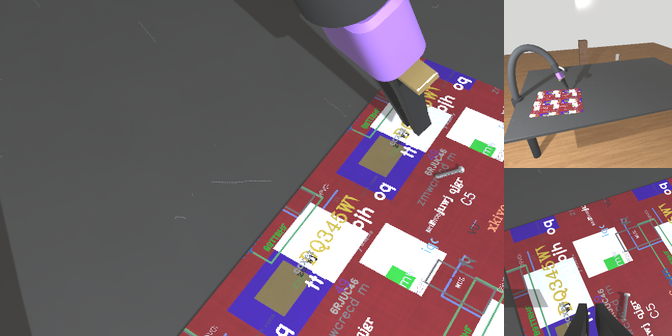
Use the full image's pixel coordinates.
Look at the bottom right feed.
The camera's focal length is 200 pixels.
Is the bolt leftward or rightward of the gripper?
[A] right
[B] left
Answer:
[A]
how far forward along the gripper's axis is the bolt relative to the finger tips
[A] 23 millimeters
[B] 34 millimeters
[C] 10 millimeters
[D] 15 millimeters
Answer:
[B]
